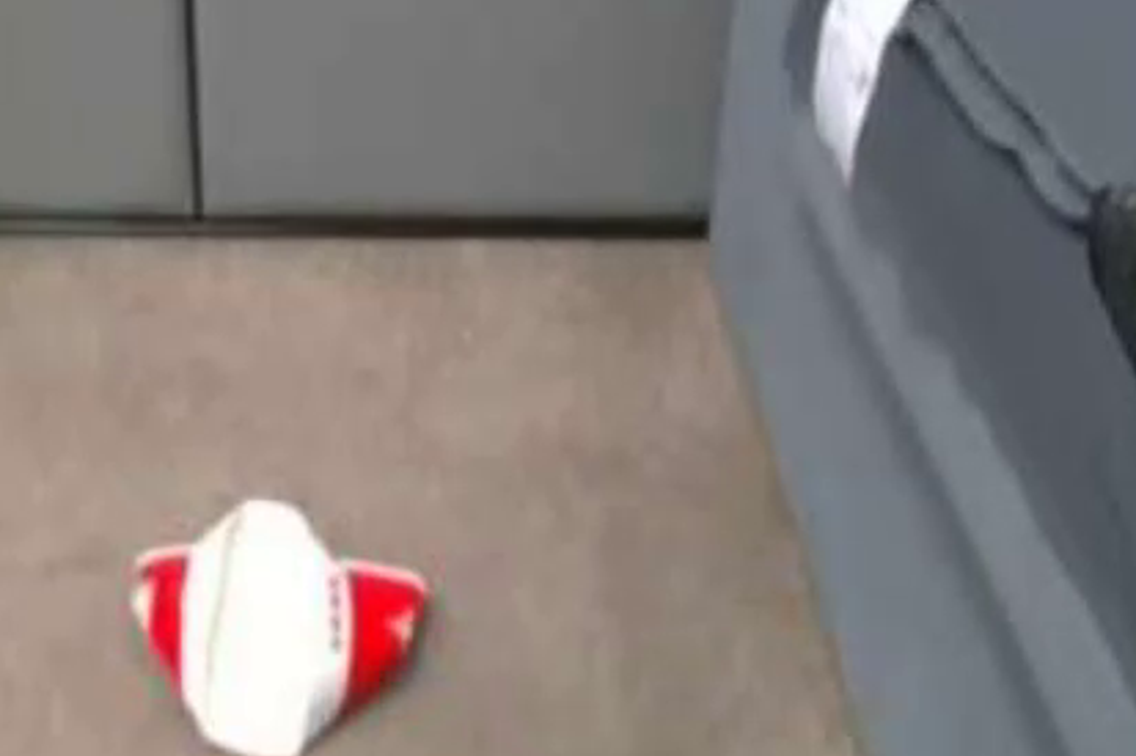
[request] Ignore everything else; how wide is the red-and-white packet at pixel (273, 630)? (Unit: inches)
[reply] roughly 5.0 inches
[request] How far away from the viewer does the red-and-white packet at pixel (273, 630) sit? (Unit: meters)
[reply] roughly 0.722 meters
